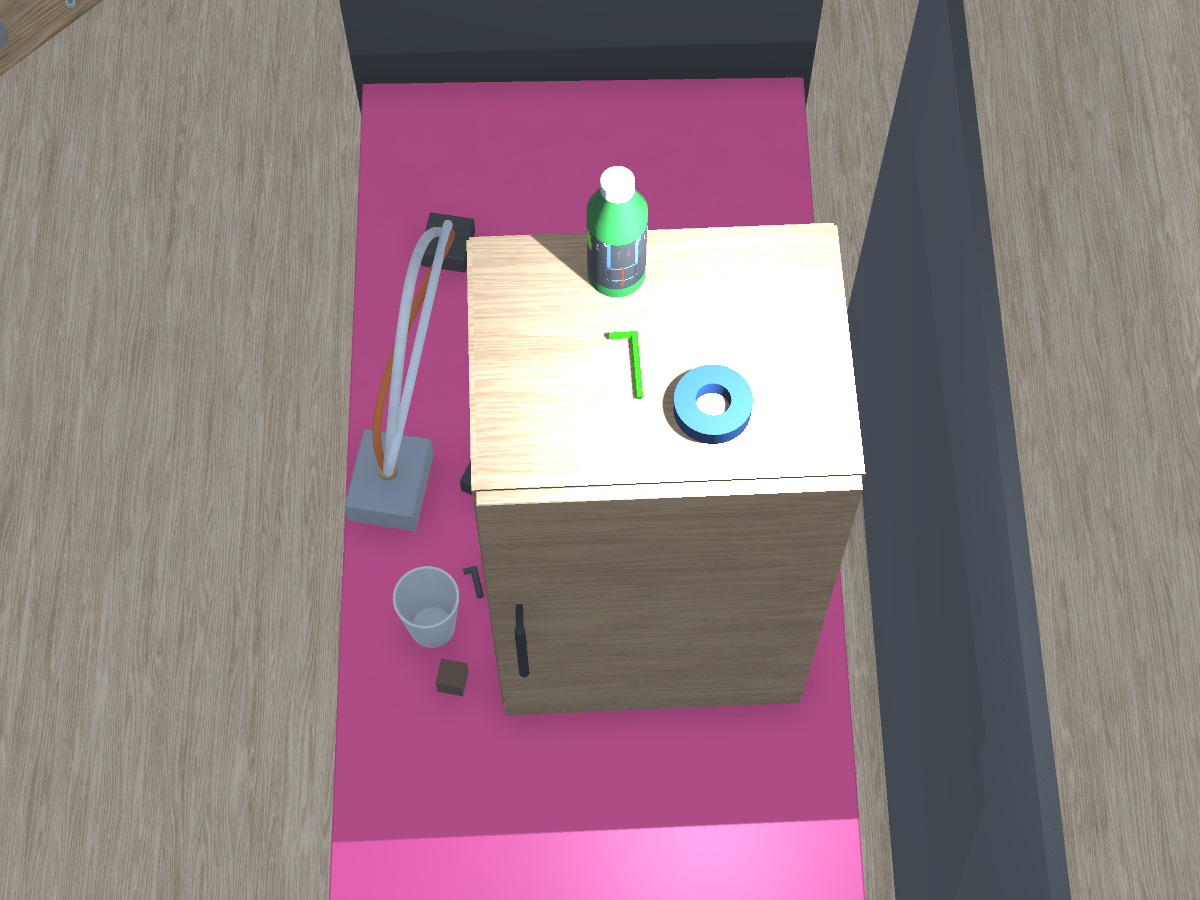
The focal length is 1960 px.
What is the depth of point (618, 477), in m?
1.741
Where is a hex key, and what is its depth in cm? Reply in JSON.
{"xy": [475, 580], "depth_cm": 234.6}
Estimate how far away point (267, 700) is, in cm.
300.7
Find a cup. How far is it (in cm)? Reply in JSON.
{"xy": [427, 605], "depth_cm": 233.0}
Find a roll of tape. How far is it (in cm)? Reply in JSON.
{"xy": [719, 385], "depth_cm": 176.1}
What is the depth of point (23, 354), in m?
3.264
